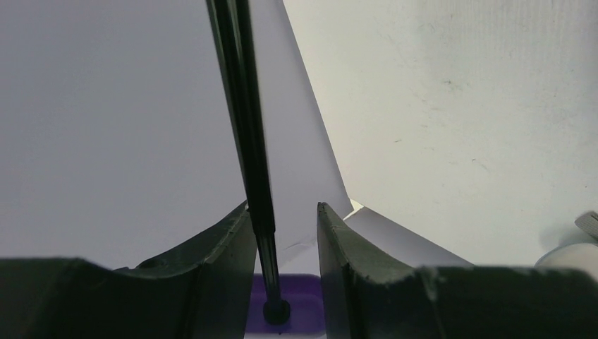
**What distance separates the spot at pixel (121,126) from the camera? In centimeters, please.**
roughly 43.9 cm

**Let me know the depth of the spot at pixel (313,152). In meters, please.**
roughly 0.625 m

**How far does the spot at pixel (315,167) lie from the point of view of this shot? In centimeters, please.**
roughly 63.8 cm

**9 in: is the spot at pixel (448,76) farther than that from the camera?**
yes

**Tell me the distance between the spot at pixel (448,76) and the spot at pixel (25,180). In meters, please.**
roughly 0.540 m

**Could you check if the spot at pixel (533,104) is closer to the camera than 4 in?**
no

